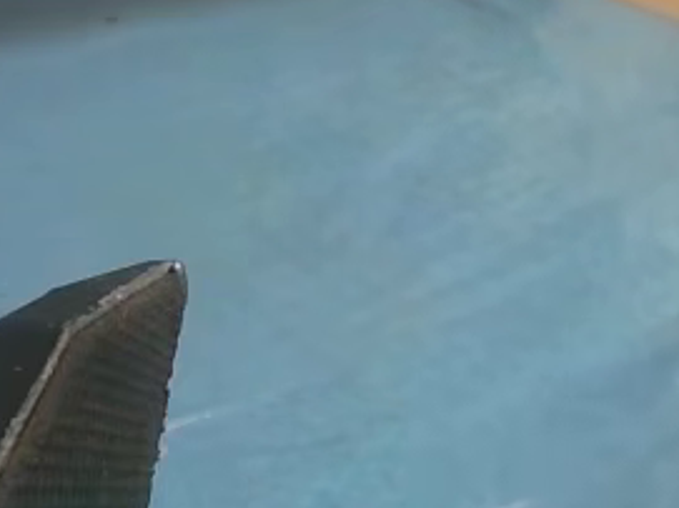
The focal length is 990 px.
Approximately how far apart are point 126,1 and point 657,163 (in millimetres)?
282

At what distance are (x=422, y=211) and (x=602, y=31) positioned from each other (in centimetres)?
20.5

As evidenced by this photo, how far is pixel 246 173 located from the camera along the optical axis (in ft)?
1.099

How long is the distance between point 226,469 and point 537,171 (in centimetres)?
17.0

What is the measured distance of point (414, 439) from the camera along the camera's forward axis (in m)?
0.224

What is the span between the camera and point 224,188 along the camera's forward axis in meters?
0.324

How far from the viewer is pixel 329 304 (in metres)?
0.270

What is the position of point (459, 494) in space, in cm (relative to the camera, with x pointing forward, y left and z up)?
(20.9, -2.6, -5.1)

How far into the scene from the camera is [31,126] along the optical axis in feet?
1.194

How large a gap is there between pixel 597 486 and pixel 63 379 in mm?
159

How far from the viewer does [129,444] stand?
3.58 inches

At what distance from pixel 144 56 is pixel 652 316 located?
0.258 metres

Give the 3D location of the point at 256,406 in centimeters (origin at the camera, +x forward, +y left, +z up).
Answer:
(23.4, 1.9, -3.6)

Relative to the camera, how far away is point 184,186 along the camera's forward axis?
0.326 meters

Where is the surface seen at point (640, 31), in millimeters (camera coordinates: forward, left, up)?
(465, -147, 109)

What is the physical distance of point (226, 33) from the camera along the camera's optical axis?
1.487ft

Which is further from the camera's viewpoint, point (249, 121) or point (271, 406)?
point (249, 121)

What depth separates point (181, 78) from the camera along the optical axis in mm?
407

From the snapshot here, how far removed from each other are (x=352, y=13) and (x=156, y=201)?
20.3 centimetres
